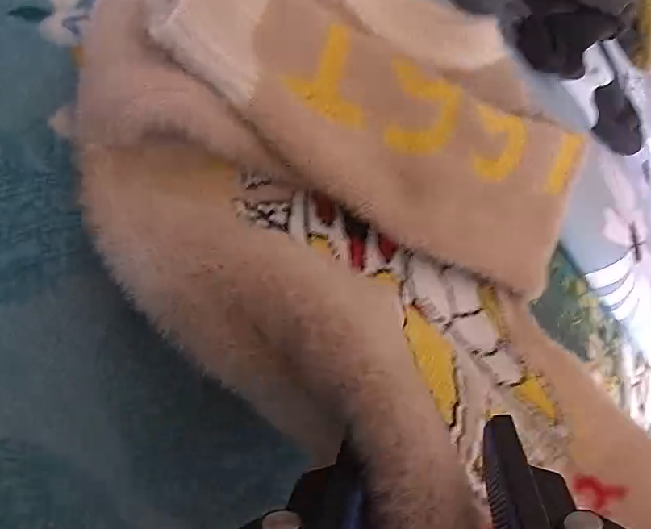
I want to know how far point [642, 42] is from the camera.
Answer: Approx. 41 cm.
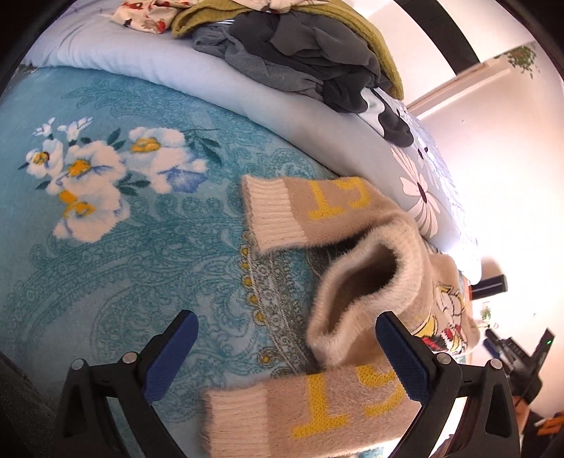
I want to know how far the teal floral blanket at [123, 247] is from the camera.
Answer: Approx. 14 cm.
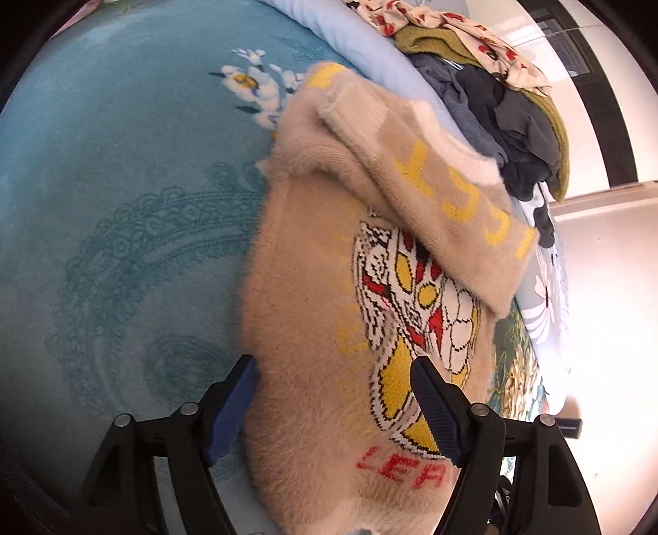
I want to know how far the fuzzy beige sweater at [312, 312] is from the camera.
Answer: Approx. 13 cm.
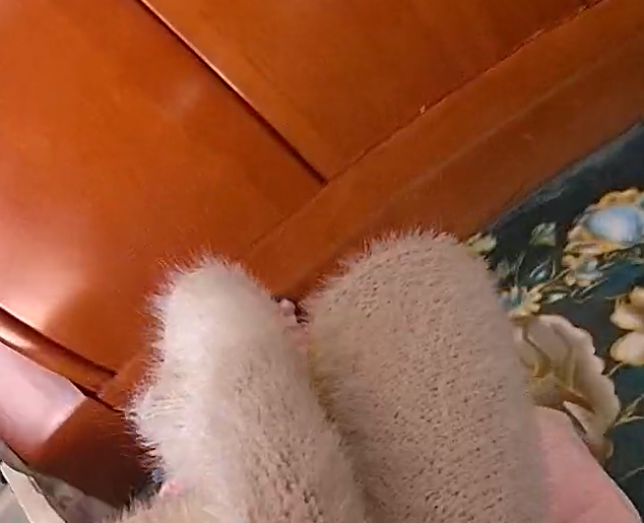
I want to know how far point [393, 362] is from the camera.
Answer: Approx. 11 cm.
